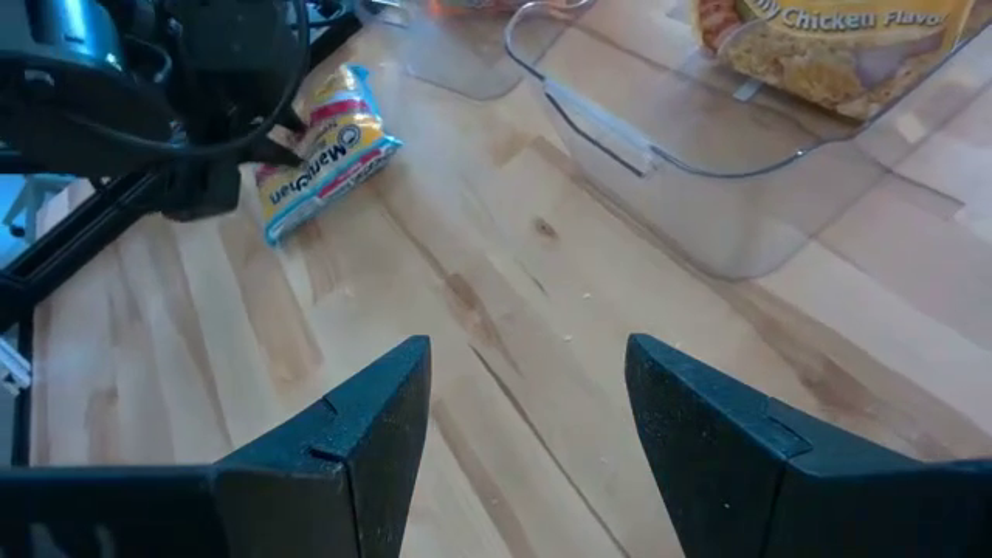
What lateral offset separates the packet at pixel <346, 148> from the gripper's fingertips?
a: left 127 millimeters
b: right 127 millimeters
a
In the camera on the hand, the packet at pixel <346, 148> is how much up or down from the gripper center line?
Up 12 millimeters
